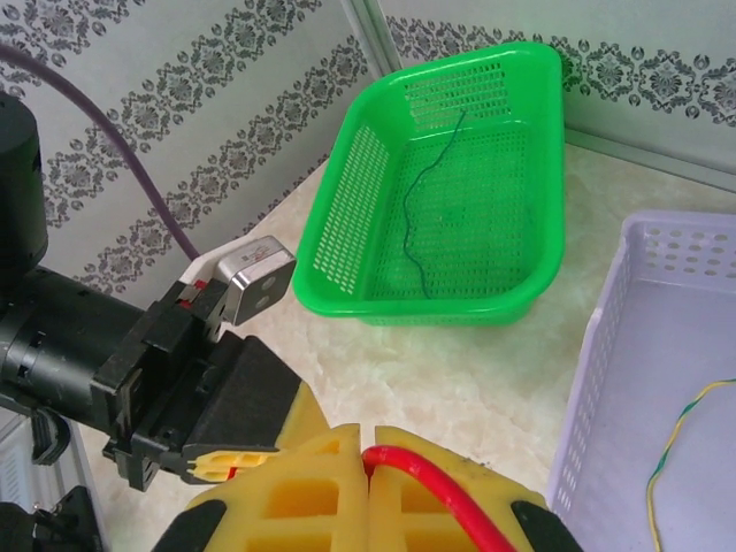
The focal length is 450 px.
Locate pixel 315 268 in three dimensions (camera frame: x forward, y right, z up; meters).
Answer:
(0.490, -0.057, 0.013)

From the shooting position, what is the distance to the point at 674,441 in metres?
0.343

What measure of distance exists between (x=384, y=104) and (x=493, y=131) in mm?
153

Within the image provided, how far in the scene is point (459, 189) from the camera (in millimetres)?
576

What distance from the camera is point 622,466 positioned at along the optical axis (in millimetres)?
346

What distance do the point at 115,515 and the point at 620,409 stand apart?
543 mm

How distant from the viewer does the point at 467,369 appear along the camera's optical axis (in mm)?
444

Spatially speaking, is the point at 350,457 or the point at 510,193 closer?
the point at 350,457

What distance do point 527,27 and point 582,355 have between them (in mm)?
406

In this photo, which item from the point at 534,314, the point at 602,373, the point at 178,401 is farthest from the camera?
the point at 534,314

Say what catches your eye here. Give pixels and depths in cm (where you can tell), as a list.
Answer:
- green basket [437,308]: 38.1 cm
- red cable [443,483]

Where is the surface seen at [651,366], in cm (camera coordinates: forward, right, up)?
(37.7, 23.8, -7.2)

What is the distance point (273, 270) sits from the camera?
252mm

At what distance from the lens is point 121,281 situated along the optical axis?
0.692 m

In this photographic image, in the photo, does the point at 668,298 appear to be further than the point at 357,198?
No

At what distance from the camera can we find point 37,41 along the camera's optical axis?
0.507m

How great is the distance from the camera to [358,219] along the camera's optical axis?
57.0 cm

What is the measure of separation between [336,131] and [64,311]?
67.2 centimetres
